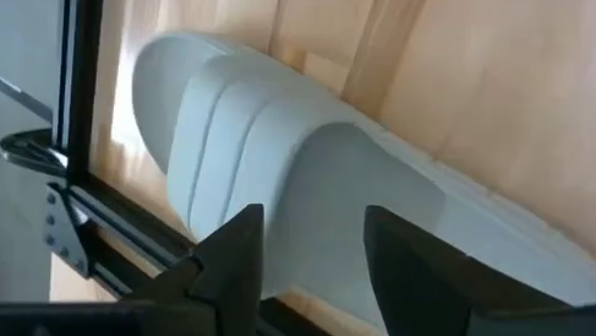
<question>depth from camera for the surface at <279, 254>
(Unit: millimeters)</question>
<answer>193 millimetres</answer>
<question>Looking at this photo, what's the depth of the grey slide at <349, 222>? (Unit: millimeters)</question>
<answer>197 millimetres</answer>
<question>How far does the camera sit from the surface at <585, 55>? (Unit: millimeters)</question>
<answer>157 millimetres</answer>
<question>Camera distance of the surface at <595, 27>? (Unit: millimeters)</question>
<answer>154 millimetres</answer>
